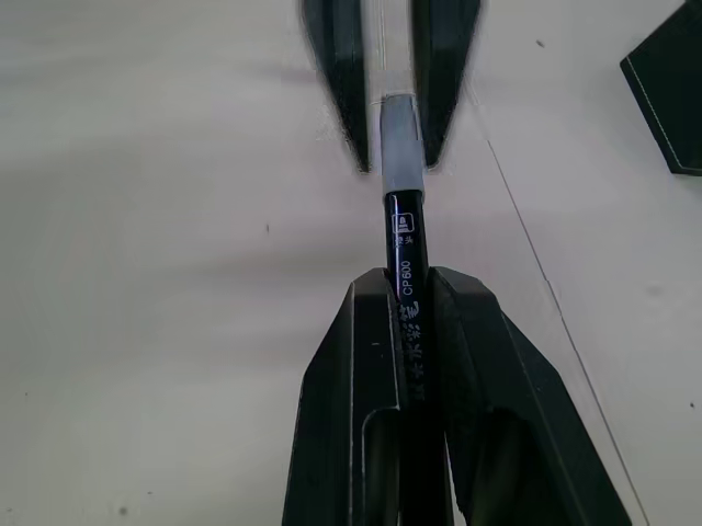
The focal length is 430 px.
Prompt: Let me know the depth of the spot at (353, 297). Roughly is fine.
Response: 8 centimetres

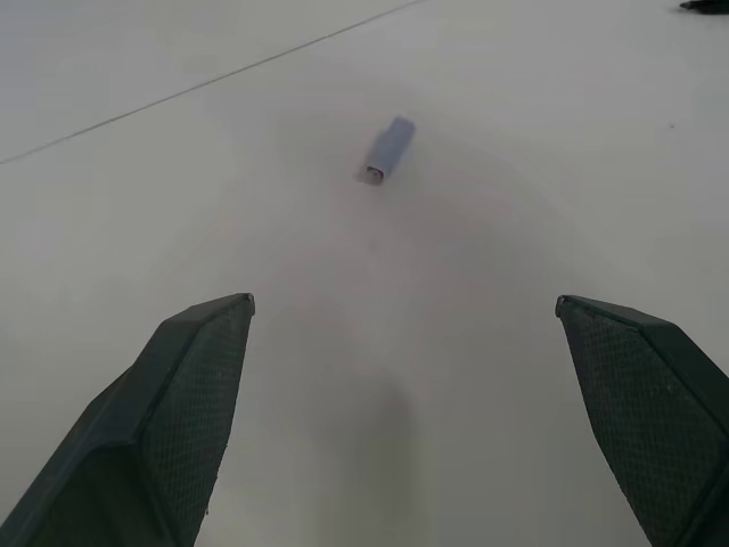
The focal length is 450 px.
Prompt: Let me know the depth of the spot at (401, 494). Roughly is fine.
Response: 13 centimetres

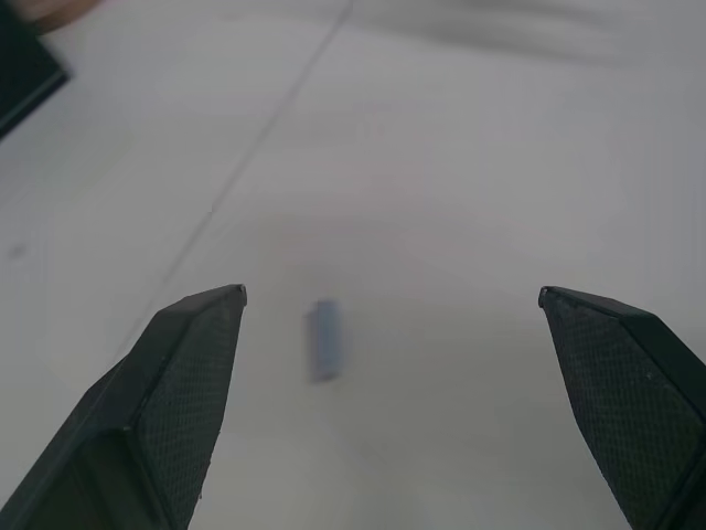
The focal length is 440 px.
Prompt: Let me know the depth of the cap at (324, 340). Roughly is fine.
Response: 18 centimetres

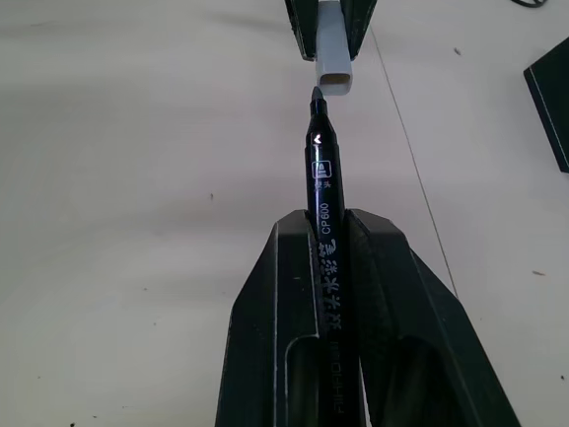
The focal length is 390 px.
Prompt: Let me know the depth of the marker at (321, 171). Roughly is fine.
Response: 10 centimetres

